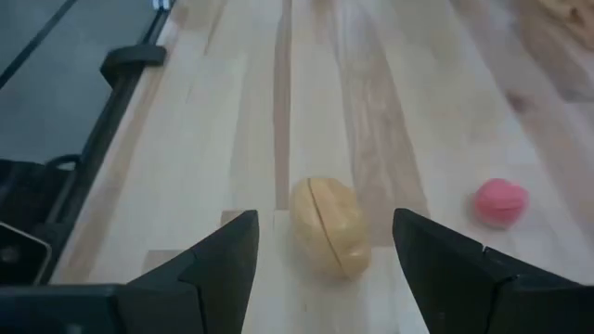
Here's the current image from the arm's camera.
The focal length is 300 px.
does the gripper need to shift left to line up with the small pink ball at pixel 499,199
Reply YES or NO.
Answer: NO
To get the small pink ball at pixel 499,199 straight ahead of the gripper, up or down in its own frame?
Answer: down
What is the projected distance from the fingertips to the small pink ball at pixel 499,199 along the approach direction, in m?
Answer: 0.063
